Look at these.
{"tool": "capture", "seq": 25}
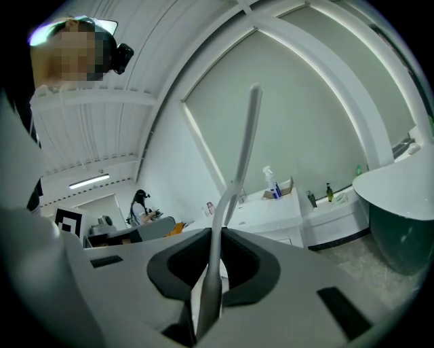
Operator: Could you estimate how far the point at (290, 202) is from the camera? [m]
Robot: 0.50
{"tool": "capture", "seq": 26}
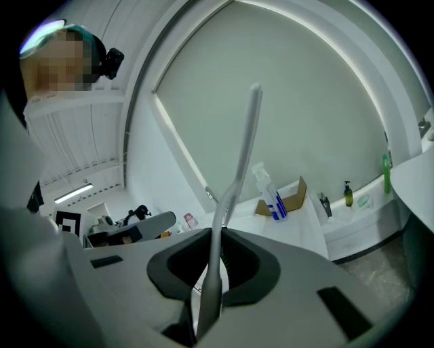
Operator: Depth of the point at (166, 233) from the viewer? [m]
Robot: 1.50
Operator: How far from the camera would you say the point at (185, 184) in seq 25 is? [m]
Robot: 1.59
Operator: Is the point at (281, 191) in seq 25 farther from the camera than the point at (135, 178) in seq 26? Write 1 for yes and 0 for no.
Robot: 0
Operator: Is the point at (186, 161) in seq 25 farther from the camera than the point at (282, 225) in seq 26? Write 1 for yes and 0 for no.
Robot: 1
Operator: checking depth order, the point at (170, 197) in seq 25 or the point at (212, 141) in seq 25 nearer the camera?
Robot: point at (212, 141) in seq 25
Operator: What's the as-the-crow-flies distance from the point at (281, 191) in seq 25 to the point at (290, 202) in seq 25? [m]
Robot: 0.25
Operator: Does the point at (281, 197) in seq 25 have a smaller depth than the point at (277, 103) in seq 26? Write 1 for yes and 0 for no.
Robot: 0
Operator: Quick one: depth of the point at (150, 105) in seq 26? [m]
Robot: 0.98
